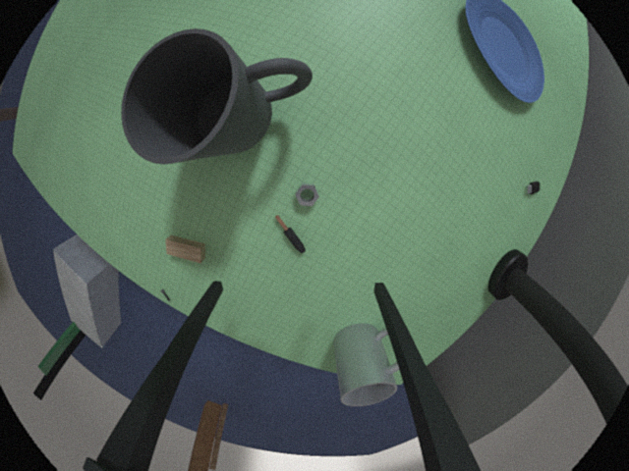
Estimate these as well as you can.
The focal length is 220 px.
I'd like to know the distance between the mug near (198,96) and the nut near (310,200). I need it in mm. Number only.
147
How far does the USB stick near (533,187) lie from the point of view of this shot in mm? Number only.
195
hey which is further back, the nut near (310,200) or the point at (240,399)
point at (240,399)
